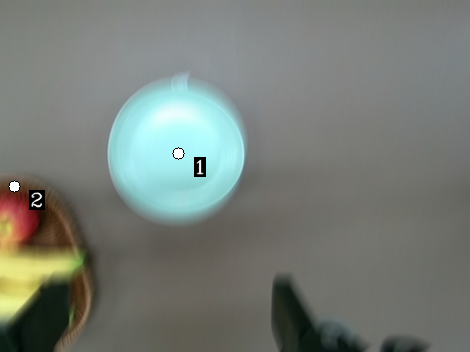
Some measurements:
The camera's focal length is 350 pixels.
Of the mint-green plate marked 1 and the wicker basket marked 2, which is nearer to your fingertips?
mint-green plate
